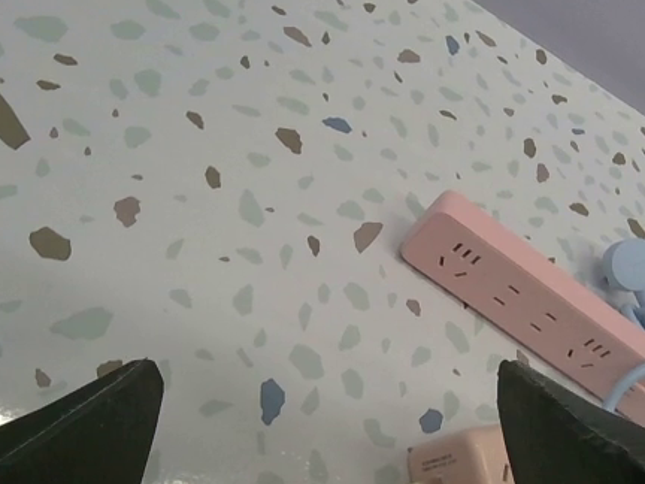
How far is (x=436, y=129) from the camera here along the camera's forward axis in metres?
0.412

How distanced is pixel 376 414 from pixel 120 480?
0.188 meters

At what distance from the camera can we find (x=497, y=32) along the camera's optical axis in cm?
50.4

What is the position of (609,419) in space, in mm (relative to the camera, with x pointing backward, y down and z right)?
(-97, 31, 50)

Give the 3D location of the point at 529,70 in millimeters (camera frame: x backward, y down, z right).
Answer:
(-496, -146, 178)

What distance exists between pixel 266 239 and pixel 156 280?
2.47 inches

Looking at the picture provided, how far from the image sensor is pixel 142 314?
0.271 meters

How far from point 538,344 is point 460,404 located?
2.63 inches

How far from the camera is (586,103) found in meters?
0.509

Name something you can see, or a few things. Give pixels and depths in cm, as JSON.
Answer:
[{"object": "pink power strip", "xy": [551, 305], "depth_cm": 32.2}]

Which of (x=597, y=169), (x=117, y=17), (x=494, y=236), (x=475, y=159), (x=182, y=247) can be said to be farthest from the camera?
(x=597, y=169)

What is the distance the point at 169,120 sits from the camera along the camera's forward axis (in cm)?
32.8

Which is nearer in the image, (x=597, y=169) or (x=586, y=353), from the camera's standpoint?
(x=586, y=353)

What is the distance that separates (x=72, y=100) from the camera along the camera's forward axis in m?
0.310

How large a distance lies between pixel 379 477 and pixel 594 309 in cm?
15.6

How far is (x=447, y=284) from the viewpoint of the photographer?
340mm

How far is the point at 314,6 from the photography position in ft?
1.382

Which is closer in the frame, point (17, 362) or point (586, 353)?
point (17, 362)
